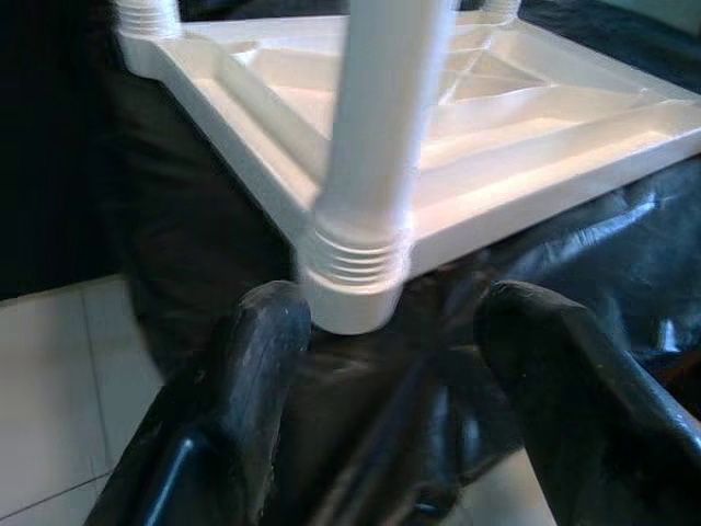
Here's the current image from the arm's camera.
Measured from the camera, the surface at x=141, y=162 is 11.8 inches away.
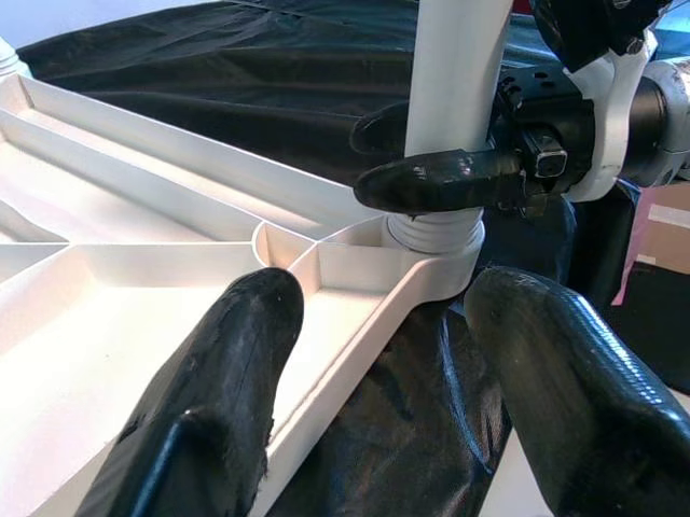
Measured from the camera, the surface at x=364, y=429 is 7.3 inches away.
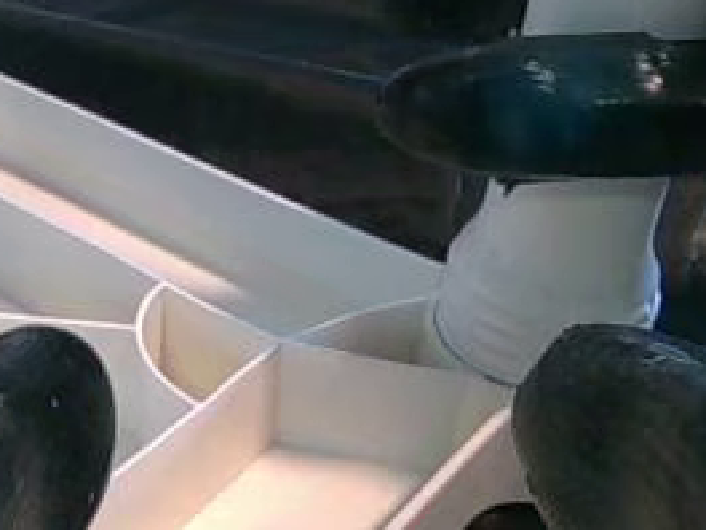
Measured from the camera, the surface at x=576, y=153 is 7.8 inches away.
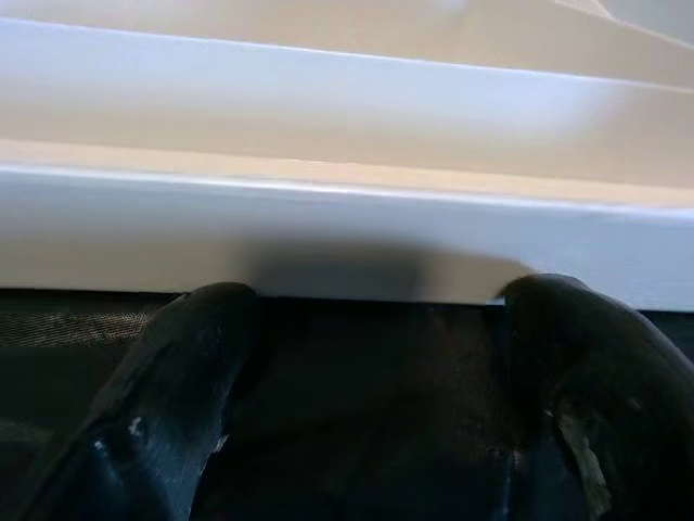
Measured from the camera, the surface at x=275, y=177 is 2.7 inches away.
